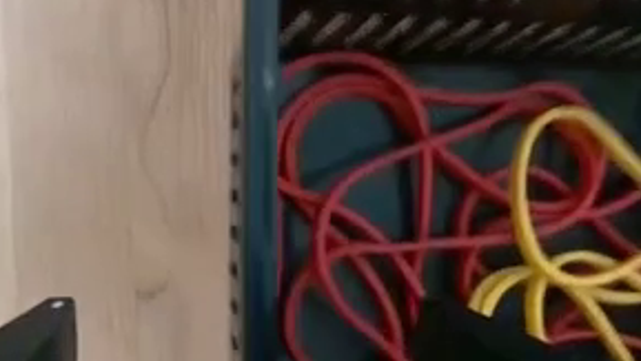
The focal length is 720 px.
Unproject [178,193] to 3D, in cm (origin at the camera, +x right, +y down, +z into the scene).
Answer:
(-5.9, 0.5, 29.0)

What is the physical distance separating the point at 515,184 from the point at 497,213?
20 millimetres

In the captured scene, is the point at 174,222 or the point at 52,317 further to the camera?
the point at 174,222

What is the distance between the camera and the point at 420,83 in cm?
32.1

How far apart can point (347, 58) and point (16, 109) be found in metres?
0.133

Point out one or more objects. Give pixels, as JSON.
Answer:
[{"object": "black bin", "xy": [262, 133]}]

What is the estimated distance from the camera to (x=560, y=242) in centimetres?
34.1

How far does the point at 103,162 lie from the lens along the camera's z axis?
277mm

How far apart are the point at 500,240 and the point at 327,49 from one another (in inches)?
4.27

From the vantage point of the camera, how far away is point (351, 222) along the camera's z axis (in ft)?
0.999

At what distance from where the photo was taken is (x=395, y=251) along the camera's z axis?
0.309 meters

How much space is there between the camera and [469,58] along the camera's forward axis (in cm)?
32.2

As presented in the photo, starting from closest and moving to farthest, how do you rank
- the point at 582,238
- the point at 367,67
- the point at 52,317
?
the point at 52,317
the point at 367,67
the point at 582,238

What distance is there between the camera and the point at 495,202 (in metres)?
0.325

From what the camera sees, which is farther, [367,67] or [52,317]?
[367,67]

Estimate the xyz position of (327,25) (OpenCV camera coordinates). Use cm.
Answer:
(0.1, -5.6, 26.8)

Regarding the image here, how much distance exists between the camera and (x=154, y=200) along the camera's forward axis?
0.286 metres

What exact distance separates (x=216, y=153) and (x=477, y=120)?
0.113m
